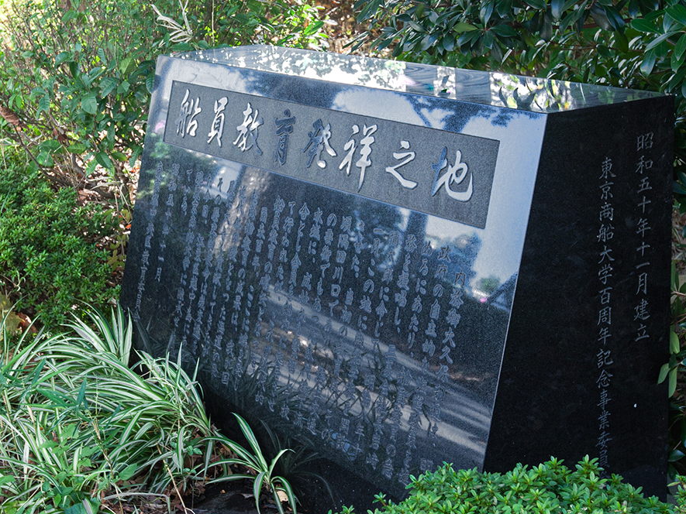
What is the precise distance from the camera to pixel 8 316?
3609 mm

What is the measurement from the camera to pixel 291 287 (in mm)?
2652

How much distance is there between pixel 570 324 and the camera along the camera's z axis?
6.67 feet

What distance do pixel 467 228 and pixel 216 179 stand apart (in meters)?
1.42

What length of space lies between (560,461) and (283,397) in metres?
1.27

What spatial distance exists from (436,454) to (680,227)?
2.78 meters

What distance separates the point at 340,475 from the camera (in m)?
2.48

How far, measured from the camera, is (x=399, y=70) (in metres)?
2.89

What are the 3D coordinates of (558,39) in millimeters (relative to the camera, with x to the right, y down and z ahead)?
(1039, -1048, 3154)

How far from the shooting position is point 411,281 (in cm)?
221

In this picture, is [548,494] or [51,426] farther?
[51,426]

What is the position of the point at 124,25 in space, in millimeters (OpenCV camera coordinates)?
(-1391, -1478, 4227)

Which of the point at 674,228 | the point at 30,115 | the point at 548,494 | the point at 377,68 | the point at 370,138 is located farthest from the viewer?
the point at 30,115

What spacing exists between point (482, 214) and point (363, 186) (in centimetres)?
52

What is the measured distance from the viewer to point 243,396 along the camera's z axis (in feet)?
9.53

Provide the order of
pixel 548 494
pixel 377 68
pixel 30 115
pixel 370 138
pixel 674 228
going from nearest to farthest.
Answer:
pixel 548 494 < pixel 370 138 < pixel 377 68 < pixel 674 228 < pixel 30 115

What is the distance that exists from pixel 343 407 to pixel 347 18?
5.58 metres

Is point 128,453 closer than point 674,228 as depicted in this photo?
Yes

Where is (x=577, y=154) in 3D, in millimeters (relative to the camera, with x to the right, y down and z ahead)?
(696, -304, 1938)

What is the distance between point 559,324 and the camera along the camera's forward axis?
79.3 inches

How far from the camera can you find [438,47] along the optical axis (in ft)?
10.4

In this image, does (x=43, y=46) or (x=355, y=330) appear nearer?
(x=355, y=330)

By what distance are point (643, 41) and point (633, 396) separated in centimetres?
144
